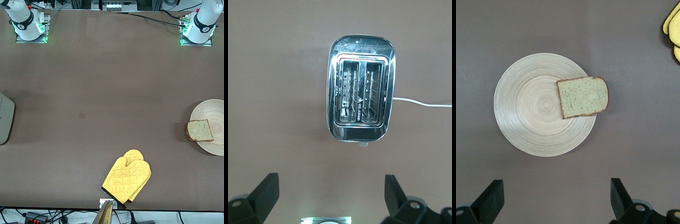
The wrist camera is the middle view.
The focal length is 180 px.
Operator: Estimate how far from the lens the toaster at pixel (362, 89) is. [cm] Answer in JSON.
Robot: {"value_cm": 42}
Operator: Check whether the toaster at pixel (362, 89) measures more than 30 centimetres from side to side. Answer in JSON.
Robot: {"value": false}
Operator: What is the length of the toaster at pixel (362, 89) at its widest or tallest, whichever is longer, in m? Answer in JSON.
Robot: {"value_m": 0.25}
